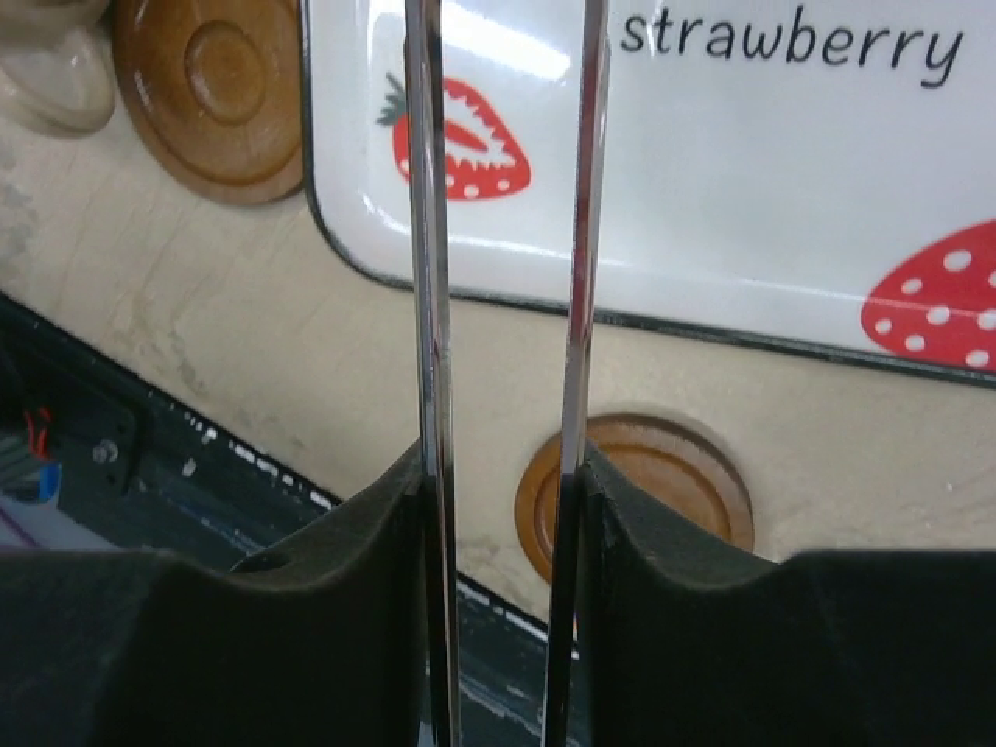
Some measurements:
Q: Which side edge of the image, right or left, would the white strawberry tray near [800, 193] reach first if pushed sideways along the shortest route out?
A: right
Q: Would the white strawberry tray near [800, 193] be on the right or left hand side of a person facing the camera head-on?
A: left
